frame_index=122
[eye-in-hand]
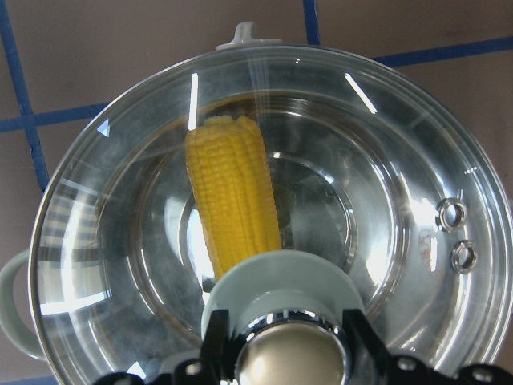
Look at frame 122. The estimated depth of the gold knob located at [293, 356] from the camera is five inches.
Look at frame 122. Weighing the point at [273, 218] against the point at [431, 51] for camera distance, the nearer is the point at [273, 218].
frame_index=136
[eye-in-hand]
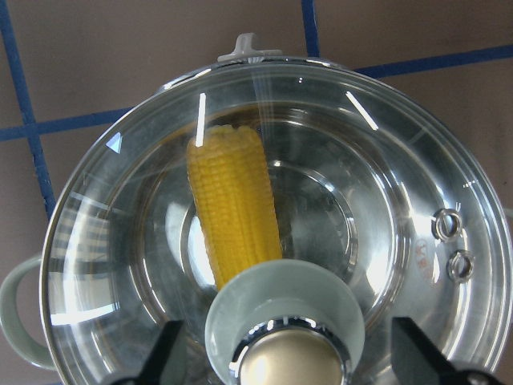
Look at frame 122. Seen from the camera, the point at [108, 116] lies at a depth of seven inches.
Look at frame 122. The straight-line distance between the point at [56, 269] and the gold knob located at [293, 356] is five inches.
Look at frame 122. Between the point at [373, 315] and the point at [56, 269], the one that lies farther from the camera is the point at [373, 315].
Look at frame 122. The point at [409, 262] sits ten inches from the camera.
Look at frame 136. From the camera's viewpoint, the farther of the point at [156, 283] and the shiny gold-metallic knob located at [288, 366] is the point at [156, 283].
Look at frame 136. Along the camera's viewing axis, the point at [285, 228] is twelve inches out.
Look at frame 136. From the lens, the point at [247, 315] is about six inches away.
